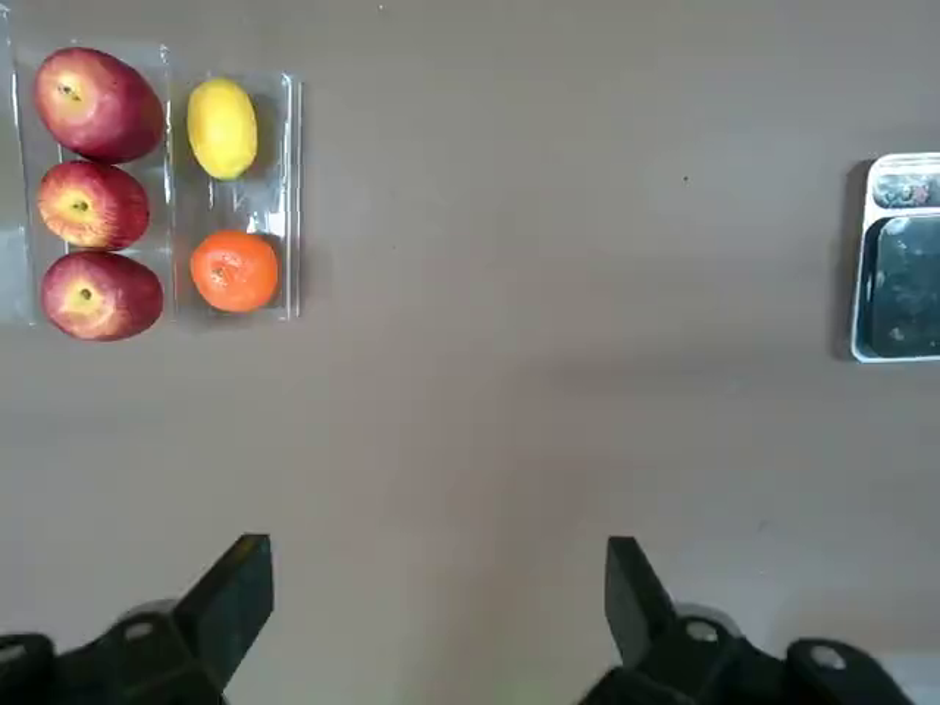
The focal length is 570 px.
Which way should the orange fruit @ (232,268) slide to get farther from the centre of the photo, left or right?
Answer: Left.
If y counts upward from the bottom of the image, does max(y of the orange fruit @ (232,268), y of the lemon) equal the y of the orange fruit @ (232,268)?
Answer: No.
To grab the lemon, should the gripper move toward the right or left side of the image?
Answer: Left.
